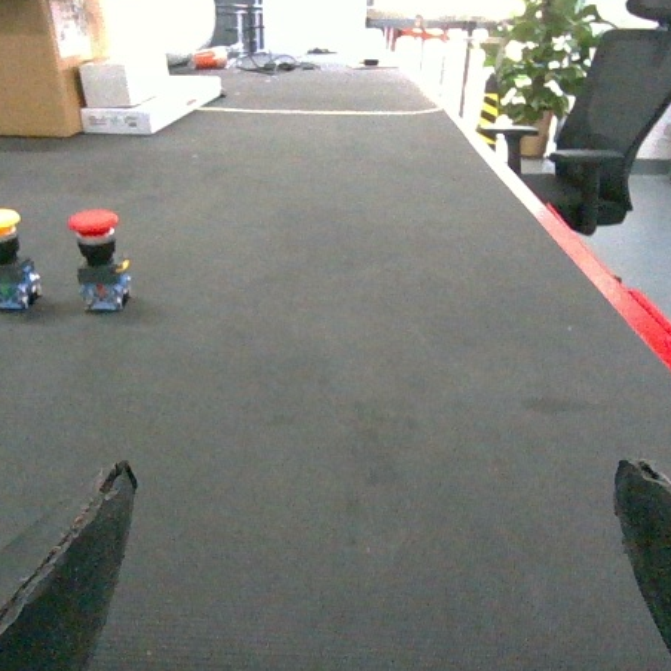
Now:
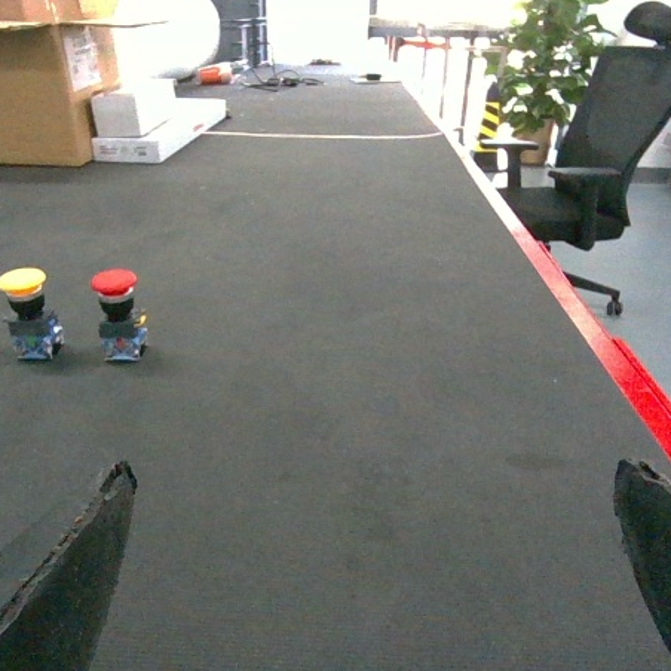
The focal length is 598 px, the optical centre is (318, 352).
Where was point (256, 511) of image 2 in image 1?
[245, 454]
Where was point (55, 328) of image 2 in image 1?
[31, 276]
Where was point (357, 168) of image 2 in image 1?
[354, 139]
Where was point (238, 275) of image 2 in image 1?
[230, 233]
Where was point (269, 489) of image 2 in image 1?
[260, 432]
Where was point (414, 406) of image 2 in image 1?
[419, 352]
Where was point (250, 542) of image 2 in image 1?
[237, 485]
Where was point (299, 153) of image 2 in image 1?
[294, 126]
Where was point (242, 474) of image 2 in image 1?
[230, 417]
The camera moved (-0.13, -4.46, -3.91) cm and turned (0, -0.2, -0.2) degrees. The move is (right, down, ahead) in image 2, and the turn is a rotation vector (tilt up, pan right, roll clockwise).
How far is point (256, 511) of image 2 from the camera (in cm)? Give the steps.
In image 1: (245, 454)
Lens distortion: small
Corrected for the turn = (245, 454) rotated by (0, 0.2, 0.2) degrees = (247, 454)
Shift in y = 454 - 511 = -57 px
Pixels from centre = 454 - 352 = 102 px
Depth = (focal length * move down - pixels from centre * move ahead) / shift = (598 * (-4.46) - 102 * (-3.91)) / (-57) = (-2667.08 - (-398.82)) / (-57) = -2268.26 / (-57) = 39.8 cm
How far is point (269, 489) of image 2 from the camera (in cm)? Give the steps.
In image 1: (260, 432)
Lens distortion: small
Corrected for the turn = (260, 432) rotated by (0, 0.2, 0.2) degrees = (262, 432)
Shift in y = 432 - 489 = -57 px
Pixels from centre = 432 - 352 = 80 px
Depth = (focal length * move down - pixels from centre * move ahead) / shift = (598 * (-4.46) - 80 * (-3.91)) / (-57) = (-2667.08 - (-312.8)) / (-57) = -2354.28 / (-57) = 41.3 cm
